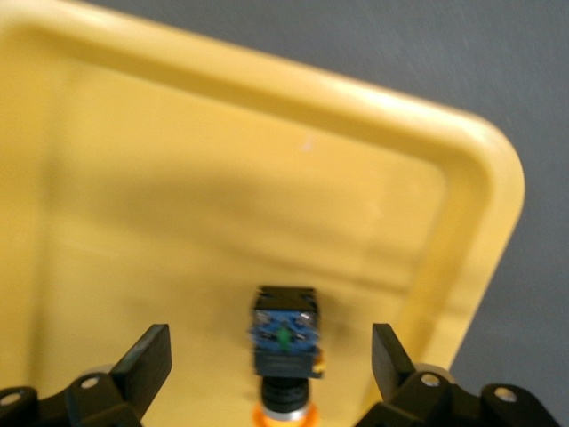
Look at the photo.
Query: Depth difference? the surface at (50, 269) vs. the surface at (337, 152). Use mm. Just the number.
Result: 28
Query: Depth difference? the surface at (26, 262) vs. the surface at (492, 107). Use mm. Just the number.
Result: 33
Query: What is the distance between the camera and the surface at (275, 210), in mm? Just the number.
Result: 188
Query: How far is the surface at (143, 262) from me, looking through this camera, in mm? Just the number.
Result: 202
Query: Camera distance of the surface at (265, 211), in mm? Just the number.
Result: 189
Query: Measure how far the surface at (265, 211) and the surface at (275, 210) are from each other. Use mm. Just the number.
Result: 5
